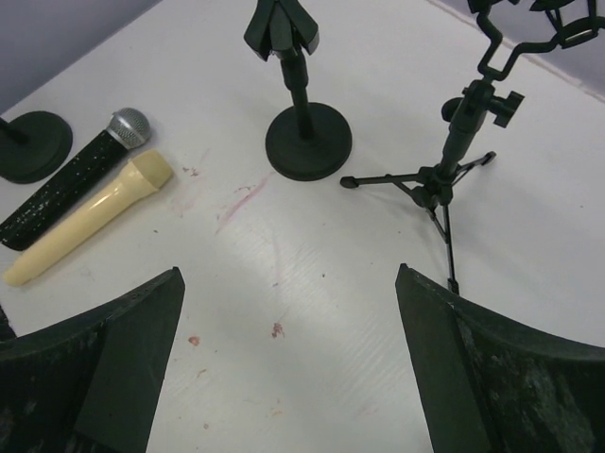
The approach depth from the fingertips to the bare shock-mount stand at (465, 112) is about 14.3 centimetres.
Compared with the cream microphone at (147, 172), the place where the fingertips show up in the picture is lower.
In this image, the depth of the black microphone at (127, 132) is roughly 47.1 centimetres.
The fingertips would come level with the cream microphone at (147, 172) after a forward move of 25.8 centimetres.
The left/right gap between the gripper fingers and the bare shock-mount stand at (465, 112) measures 11.8 centimetres to the right.
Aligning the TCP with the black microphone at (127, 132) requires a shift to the left.
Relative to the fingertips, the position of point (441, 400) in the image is lower.
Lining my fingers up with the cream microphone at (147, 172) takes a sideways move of 18.1 centimetres to the left.
